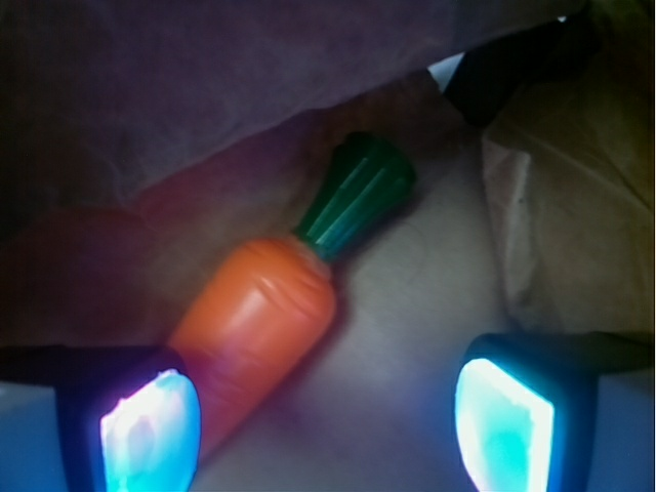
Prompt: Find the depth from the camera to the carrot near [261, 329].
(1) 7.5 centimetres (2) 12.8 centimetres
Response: 1

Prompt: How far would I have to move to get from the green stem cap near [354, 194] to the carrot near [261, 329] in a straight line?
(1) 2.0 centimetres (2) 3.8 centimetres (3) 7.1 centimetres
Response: 2

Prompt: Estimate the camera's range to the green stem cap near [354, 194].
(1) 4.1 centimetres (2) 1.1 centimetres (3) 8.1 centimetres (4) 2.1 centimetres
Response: 3

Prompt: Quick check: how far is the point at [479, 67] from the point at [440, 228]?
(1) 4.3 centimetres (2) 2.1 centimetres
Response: 1

